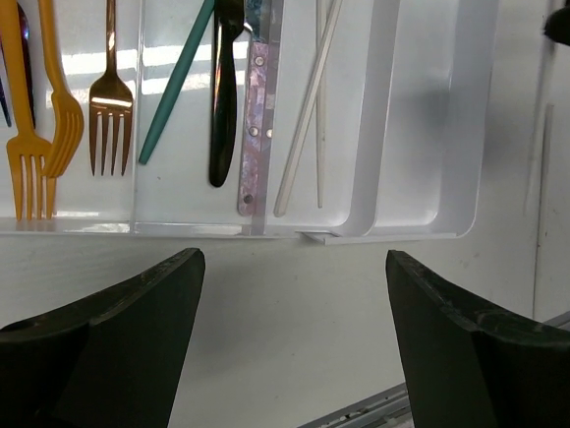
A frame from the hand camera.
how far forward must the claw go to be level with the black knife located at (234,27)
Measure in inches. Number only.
6.7
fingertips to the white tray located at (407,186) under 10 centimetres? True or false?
false
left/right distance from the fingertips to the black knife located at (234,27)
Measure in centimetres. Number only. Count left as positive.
4.3
